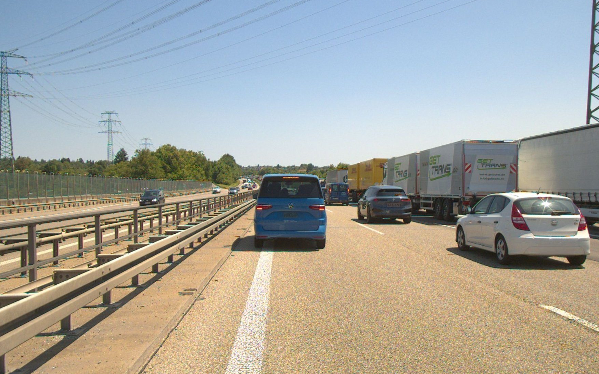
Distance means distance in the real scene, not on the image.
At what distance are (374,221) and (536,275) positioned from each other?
15240 millimetres

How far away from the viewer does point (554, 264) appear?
1168 centimetres

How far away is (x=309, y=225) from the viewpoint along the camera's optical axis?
13770mm

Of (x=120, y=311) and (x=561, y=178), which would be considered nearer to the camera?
(x=120, y=311)

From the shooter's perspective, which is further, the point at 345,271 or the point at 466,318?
the point at 345,271

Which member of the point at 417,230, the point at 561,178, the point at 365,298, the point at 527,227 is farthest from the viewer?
the point at 561,178

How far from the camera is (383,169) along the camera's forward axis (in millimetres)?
49087

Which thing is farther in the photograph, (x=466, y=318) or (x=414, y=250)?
(x=414, y=250)

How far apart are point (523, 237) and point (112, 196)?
243 feet

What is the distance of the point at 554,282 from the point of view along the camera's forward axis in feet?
30.9

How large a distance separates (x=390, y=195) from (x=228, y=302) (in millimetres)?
18002

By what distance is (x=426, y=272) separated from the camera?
408 inches

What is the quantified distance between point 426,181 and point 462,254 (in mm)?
18141

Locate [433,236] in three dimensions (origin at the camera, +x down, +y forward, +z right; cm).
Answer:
(157, 1847, 446)

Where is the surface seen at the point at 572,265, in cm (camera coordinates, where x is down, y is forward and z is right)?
(154, 1149, 566)

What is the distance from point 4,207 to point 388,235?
37.6 metres

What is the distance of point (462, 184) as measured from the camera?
25.0 metres

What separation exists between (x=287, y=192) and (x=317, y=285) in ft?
17.3

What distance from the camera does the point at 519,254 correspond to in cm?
1124

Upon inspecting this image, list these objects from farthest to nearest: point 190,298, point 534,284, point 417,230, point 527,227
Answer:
point 417,230 → point 527,227 → point 534,284 → point 190,298

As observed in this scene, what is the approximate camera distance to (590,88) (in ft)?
222

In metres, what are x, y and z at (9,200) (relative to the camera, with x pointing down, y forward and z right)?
(1.10, 48.30, -25.49)

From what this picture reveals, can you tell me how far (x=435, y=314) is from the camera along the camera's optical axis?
22.6 feet
